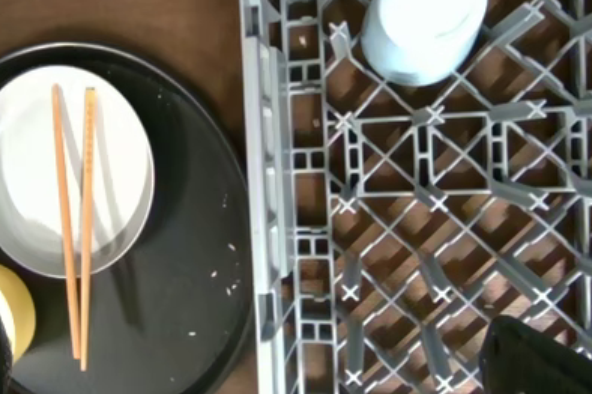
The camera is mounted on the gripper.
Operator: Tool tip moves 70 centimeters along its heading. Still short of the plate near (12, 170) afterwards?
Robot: No.
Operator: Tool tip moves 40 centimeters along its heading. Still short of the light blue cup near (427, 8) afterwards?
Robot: No.
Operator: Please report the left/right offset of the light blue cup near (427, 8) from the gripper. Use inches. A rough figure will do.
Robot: About 4 inches right, I think.
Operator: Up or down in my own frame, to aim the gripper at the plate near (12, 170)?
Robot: Shift down.
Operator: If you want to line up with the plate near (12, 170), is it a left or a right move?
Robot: Left, no doubt.
